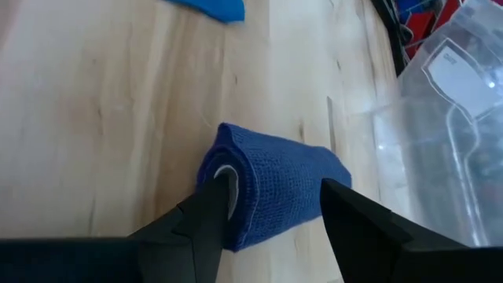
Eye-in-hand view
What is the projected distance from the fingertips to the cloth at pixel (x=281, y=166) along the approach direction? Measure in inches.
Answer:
0.2 inches
